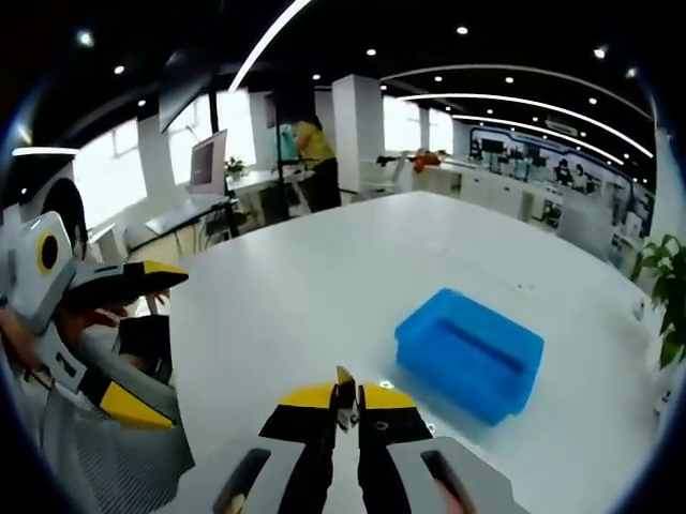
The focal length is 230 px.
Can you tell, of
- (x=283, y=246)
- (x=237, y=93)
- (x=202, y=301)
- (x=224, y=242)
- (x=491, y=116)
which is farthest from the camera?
(x=491, y=116)

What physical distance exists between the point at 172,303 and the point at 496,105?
6.353 m

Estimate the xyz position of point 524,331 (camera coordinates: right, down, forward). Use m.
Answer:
(0.226, 0.073, 0.217)

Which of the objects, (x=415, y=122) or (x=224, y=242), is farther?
(x=415, y=122)

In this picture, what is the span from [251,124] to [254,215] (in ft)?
8.004

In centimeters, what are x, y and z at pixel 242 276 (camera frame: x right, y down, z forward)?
(-22.1, 0.7, 45.1)

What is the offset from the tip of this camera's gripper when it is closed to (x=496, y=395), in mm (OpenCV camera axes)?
(142, 57, 36)

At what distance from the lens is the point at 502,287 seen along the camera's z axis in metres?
0.376

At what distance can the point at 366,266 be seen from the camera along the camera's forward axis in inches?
18.28

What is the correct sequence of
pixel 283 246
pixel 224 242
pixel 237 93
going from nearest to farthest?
pixel 283 246 → pixel 224 242 → pixel 237 93

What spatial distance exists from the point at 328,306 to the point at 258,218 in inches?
108.64

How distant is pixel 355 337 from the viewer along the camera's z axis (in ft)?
0.995

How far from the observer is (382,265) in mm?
465

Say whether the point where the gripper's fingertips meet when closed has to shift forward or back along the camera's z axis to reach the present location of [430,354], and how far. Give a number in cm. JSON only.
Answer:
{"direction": "forward", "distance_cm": 8.9}

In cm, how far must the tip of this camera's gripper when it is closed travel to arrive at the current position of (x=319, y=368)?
15.1

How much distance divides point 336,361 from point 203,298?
0.304 metres

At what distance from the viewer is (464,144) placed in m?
4.940

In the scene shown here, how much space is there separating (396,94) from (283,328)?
586.3cm

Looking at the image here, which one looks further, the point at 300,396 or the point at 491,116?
the point at 491,116

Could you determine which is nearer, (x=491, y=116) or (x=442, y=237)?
(x=442, y=237)

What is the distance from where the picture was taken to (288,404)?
0.250ft

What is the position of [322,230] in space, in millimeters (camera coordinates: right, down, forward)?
(-70, -123, 643)

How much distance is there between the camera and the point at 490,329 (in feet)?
0.840

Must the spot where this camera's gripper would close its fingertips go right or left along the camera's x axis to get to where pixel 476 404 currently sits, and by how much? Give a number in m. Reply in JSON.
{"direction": "right", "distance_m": 0.131}

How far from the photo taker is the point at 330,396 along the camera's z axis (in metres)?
0.085

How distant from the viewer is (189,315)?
34.5cm

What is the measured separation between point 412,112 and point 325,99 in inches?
85.50
